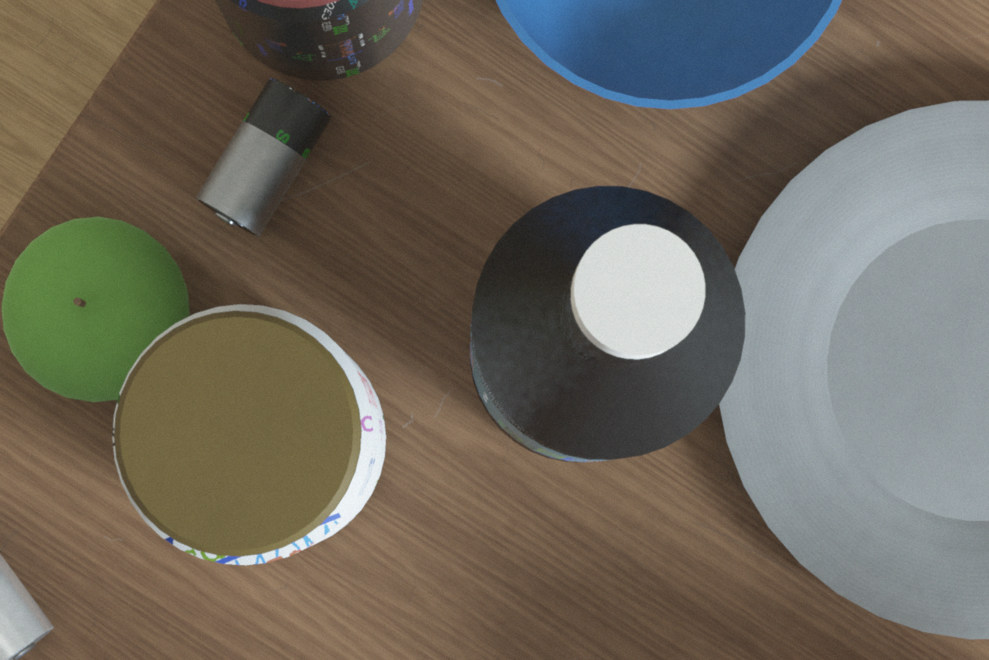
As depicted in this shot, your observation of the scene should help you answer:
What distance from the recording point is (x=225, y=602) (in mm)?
830

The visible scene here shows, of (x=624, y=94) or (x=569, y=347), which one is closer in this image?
(x=569, y=347)

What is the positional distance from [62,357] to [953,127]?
319 mm

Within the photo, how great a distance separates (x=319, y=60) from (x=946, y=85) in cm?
22.7

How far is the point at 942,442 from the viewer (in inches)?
32.80

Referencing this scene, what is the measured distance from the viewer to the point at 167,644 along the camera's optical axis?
2.721 ft

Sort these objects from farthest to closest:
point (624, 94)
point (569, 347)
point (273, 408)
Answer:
point (624, 94) > point (273, 408) > point (569, 347)

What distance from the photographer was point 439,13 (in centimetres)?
84.4

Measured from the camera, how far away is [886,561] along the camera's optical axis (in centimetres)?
82.2

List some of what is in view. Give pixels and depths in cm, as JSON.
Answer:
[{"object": "bottle", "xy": [605, 325], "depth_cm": 53.6}]

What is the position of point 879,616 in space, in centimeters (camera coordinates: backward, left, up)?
(-81.6, -13.4, -9.9)

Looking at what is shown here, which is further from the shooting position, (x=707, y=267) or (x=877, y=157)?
(x=877, y=157)

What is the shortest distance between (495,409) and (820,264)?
174mm

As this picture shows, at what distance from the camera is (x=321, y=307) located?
0.84 metres

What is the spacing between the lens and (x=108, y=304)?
779 mm

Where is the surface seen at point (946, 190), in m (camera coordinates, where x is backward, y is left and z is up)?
(-0.834, -0.160, 0.049)

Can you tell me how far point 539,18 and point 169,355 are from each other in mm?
208

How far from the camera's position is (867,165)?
82.8cm
